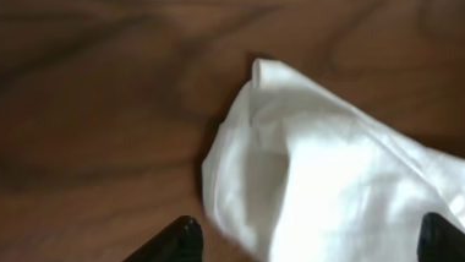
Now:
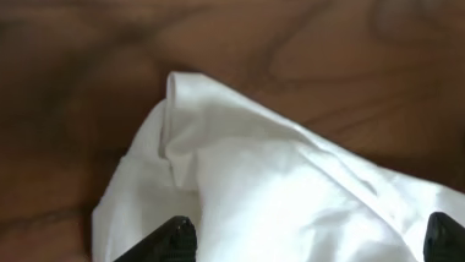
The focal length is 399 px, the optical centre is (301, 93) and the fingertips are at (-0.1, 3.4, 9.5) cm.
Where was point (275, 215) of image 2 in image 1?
[342, 172]
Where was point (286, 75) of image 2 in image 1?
[345, 64]
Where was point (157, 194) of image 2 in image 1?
[249, 152]
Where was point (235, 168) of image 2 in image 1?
[311, 133]
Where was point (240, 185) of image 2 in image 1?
[314, 146]
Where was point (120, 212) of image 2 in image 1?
[223, 164]
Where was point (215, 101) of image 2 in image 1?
[291, 83]
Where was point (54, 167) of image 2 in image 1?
[175, 128]
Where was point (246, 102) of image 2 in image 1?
[314, 85]
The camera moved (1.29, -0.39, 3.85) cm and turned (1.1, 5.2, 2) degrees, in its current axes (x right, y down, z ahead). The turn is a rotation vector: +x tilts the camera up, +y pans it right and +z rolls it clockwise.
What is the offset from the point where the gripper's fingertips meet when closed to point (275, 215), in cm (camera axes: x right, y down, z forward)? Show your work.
In image 1: (342, 172)
Lens distortion: small
Without the rotation = (342, 172) rotated by (-1.1, -5.2, -2) degrees = (309, 179)
Parallax in y = 179 - 215 = -36 px
Pixels from centre = 179 - 93 = 86 px
Depth = (focal length * move down - pixels from centre * move ahead) / parallax = (399 * (-0.39) - 86 * 3.85) / (-36) = (-155.61 - 331.1) / (-36) = -486.71 / (-36) = 13.5 cm
Right of the camera = (x - centre x) * depth / focal length = (275 - 301) * 13.5 / 399 = -0.9 cm
Down from the camera = (y - centre y) * depth / focal length = (215 - 93) * 13.5 / 399 = 4.1 cm
From the fingertips = (right, down, depth) - fingertips = (-0.9, 4.1, 13.5) - (-0.1, 3.4, 9.5) = (-0.8, 0.7, 4.0) cm
If I closed now, would that point be between the fingertips? no
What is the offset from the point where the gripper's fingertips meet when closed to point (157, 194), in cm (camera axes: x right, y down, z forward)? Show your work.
In image 1: (249, 152)
Lens distortion: small
Without the rotation = (249, 152) rotated by (-1.1, -5.2, -2) degrees = (214, 163)
Parallax in x = 214 - 157 = 57 px
Pixels from centre = 214 - 301 = -87 px
Depth = (focal length * move right - pixels from centre * move ahead) / parallax = (399 * 1.29 - (-87) * 3.85) / 57 = (514.71 - (-334.95)) / 57 = 849.66 / 57 = 14.9 cm
Right of the camera = (x - centre x) * depth / focal length = (157 - 301) * 14.9 / 399 = -5.4 cm
Down from the camera = (y - centre y) * depth / focal length = (194 - 93) * 14.9 / 399 = 3.8 cm
From the fingertips = (right, down, depth) - fingertips = (-5.4, 3.8, 14.9) - (-0.1, 3.4, 9.5) = (-5.3, 0.4, 5.4) cm
If I closed now, would that point be between the fingertips? no
